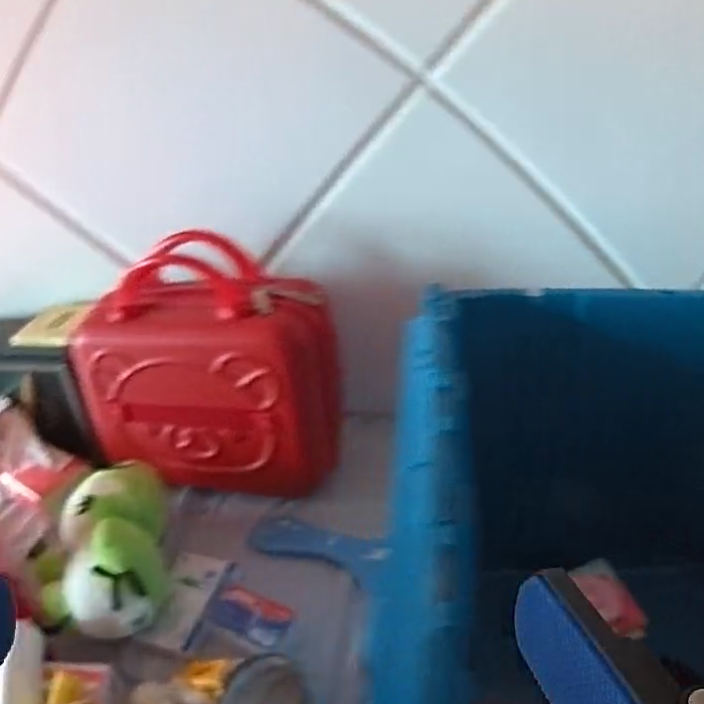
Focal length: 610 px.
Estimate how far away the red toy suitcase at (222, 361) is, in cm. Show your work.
True size: about 30.5 cm
Edges: (70, 346), (338, 373)
Size in pixels = sqrt((338 - 70)^2 + (373 - 346)^2) = 269 px
Distance = focal length * true size / size in pixels = 610 * 30.5 / 269 = 69.2 cm
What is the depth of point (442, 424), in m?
0.301
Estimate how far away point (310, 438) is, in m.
0.653
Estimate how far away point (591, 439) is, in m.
0.472
